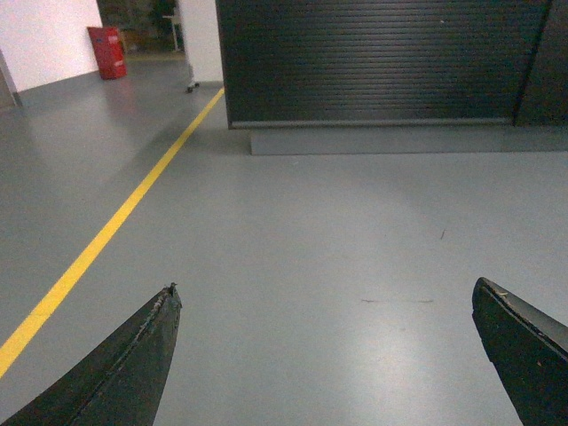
Can you tell if the spot @ (373,62) is closer to the camera than the spot at pixel (59,412)? Write 1 for yes and 0 for no. Answer: 0
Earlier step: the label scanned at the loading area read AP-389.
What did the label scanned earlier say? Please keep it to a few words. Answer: AP-389
Find the depth of the spot at pixel (427,413). Use a full sentence. Answer: The camera is separated from the spot at pixel (427,413) by 664 mm.
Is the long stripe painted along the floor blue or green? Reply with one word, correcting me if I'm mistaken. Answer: Yellow
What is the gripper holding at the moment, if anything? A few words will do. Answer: Nothing, it's empty
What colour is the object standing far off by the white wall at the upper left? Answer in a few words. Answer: Red
